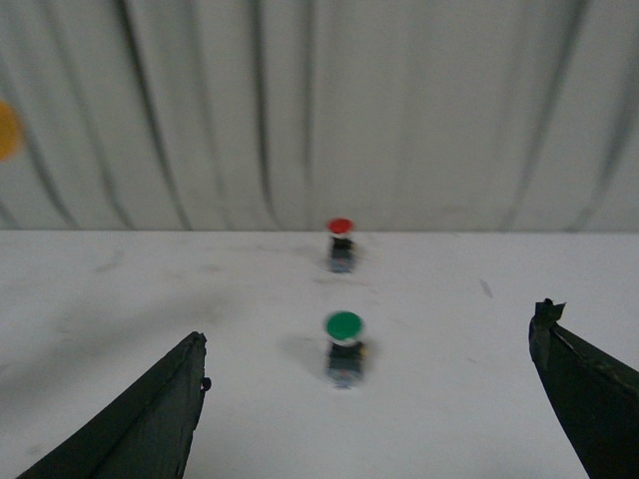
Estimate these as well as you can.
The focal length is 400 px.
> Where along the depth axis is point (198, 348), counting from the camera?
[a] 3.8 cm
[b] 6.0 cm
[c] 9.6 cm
c
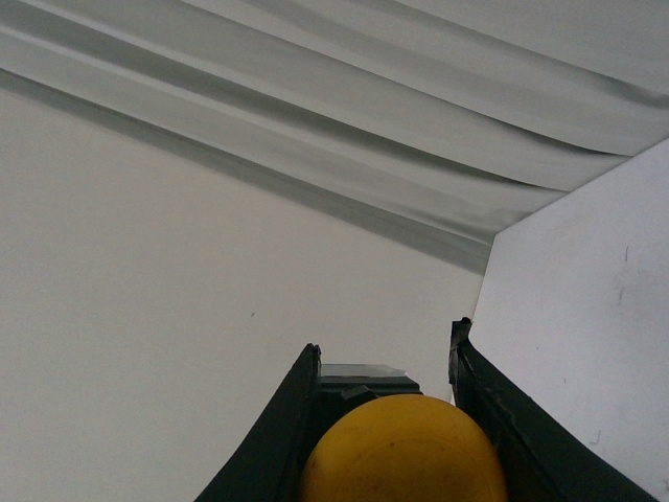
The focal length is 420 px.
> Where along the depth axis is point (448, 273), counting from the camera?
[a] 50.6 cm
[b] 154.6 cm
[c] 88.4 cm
c
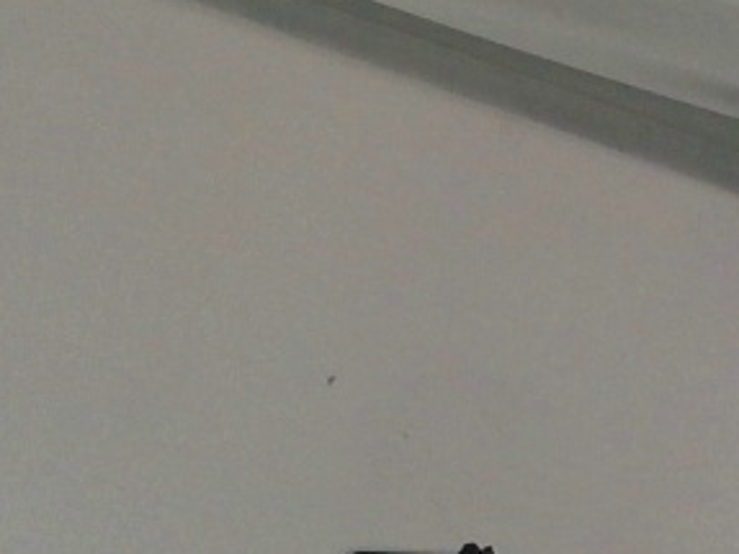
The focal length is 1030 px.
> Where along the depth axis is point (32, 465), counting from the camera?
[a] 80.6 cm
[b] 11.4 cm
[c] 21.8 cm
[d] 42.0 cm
a
